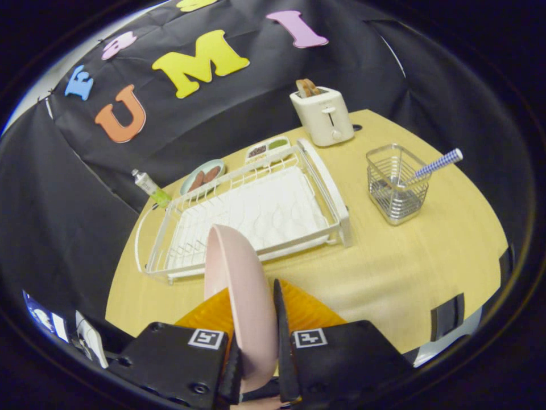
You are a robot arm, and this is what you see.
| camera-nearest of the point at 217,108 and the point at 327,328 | the point at 327,328 |
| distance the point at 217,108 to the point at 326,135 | 473 millimetres |
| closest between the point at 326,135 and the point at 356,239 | the point at 356,239 |
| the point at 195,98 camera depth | 577 millimetres |
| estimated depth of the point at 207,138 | 724 millimetres |
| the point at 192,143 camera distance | 729 millimetres |
